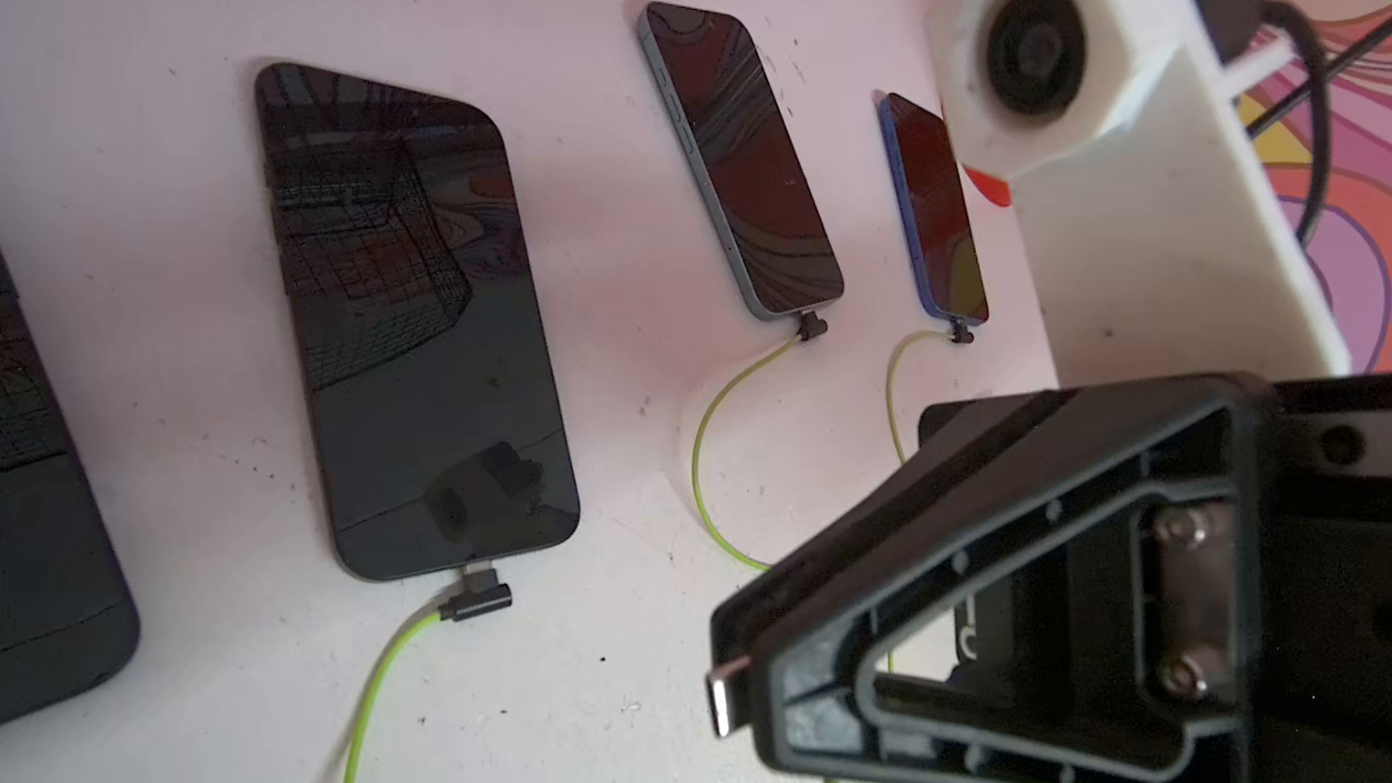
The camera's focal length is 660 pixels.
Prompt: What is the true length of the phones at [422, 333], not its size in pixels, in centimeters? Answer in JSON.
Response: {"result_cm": 15.0}

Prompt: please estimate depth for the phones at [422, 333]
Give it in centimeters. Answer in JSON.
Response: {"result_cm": 20.4}

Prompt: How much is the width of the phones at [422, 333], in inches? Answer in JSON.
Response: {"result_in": 2.9}

